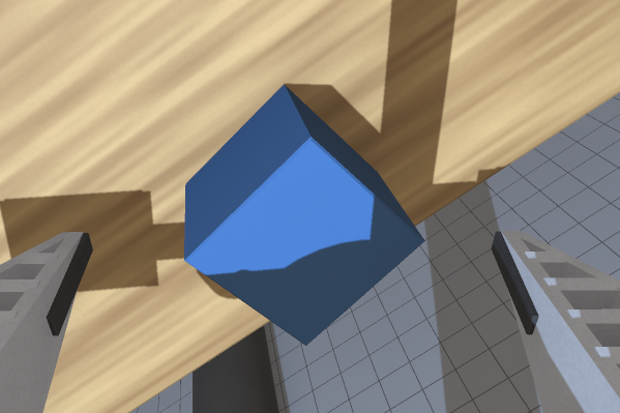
For the fingertips to be even with the surface at (578, 15), the arm must advance 4 centimeters.
Lining my fingers up with the surface at (471, 16) takes a sideways move of 4 centimeters right.
Relative to the jaws, the side-to-side position of the surface at (122, 401) is 5 centimeters left.
Taken left-right from the claw, the surface at (578, 15) is located 7 centimeters right.
